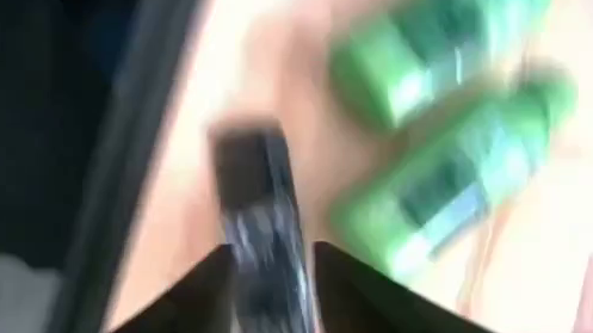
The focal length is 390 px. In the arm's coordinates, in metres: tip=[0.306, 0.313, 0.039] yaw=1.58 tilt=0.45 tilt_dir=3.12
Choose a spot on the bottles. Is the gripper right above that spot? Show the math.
Bottles: at (450, 179)
Spot straight below the gripper: (276, 252)
Gap right in the picture ≈ 0.063 m
Gap up in the picture ≈ 0.024 m
Picture right, in the arm's axes = (cos(yaw), sin(yaw)) = (cos(1.58), sin(1.58)) = (-0.009, 1.000)
Picture up, in the arm's axes = (-sin(yaw), cos(yaw)) = (-1.000, -0.009)
Move = gap right · picture right + gap up · picture up = 0.063 · (-0.009, 1.000) + 0.024 · (-1.000, -0.009) = (-0.025, 0.063) m
New position = tip + move = (0.306, 0.313) + (-0.025, 0.063) = (0.281, 0.376) m
Distance to move = √((-0.025)² + 0.063²) = 0.068 m
Lined up (within 0.02 m)? 0.068 ≥ 0.02, so no
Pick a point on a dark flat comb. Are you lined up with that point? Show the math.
Dark flat comb: at (253, 202)
Spot straight below the gripper: (276, 252)
Gap right in the picture ≈ -0.006 m
Gap up in the picture ≈ 0.016 m
Picture right, in the arm's axes = (cos(yaw), sin(yaw)) = (cos(1.58), sin(1.58)) = (-0.009, 1.000)
Picture up, in the arm's axes = (-sin(yaw), cos(yaw)) = (-1.000, -0.009)
Move = gap right · picture right + gap up · picture up = -0.006 · (-0.009, 1.000) + 0.016 · (-1.000, -0.009) = (-0.016, -0.006) m
New position = tip + move = (0.306, 0.313) + (-0.016, -0.006) = (0.290, 0.307) m
Distance to move = √((-0.016)² + (-0.006)²) = 0.017 m
Lined up (within 0.02 m)? 0.017 < 0.02, so yes
